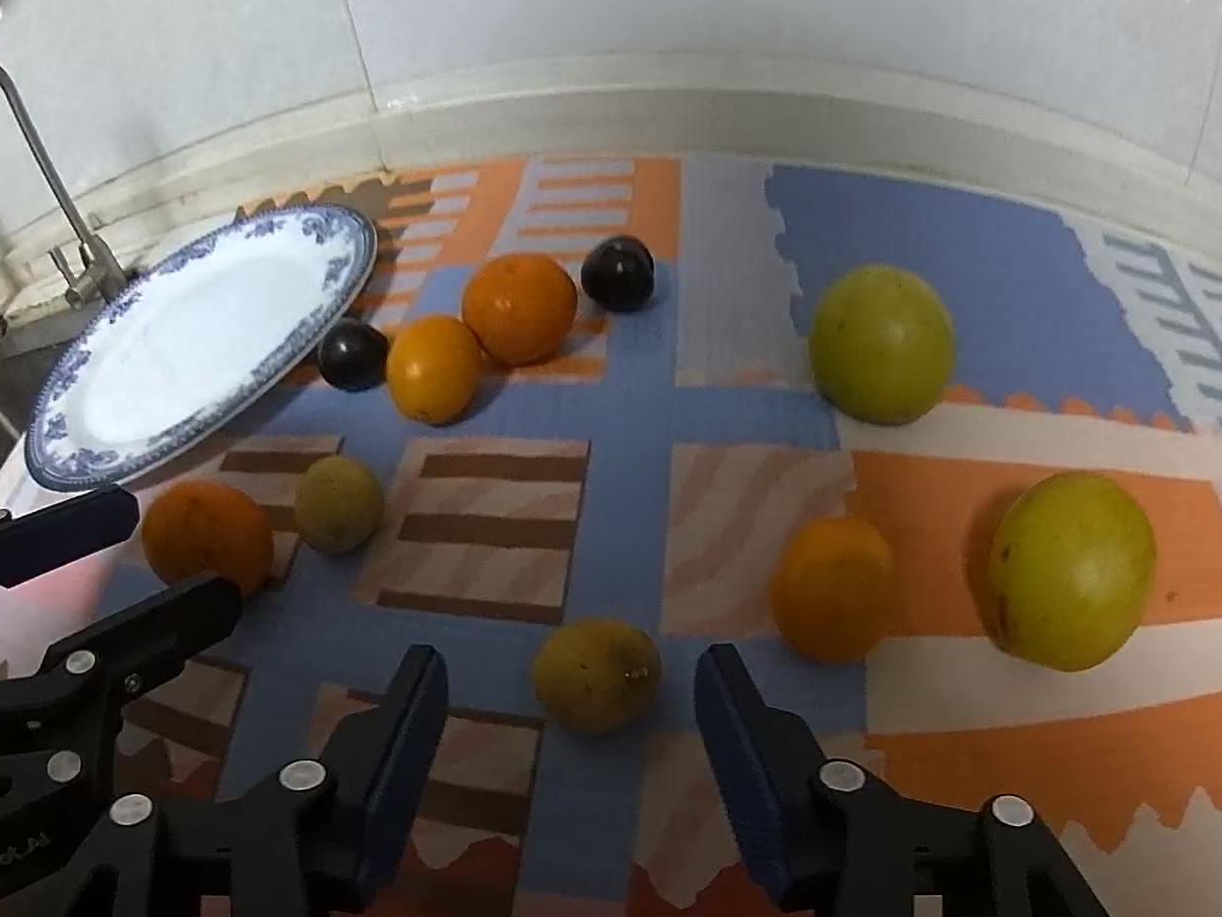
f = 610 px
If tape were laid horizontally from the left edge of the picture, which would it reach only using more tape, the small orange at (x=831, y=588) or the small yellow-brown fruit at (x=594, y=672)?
the small orange
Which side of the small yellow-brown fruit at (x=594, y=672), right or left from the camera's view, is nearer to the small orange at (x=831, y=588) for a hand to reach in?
right
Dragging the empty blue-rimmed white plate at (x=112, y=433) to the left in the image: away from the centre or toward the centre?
away from the centre
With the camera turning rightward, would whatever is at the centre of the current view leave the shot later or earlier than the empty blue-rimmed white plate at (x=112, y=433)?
later
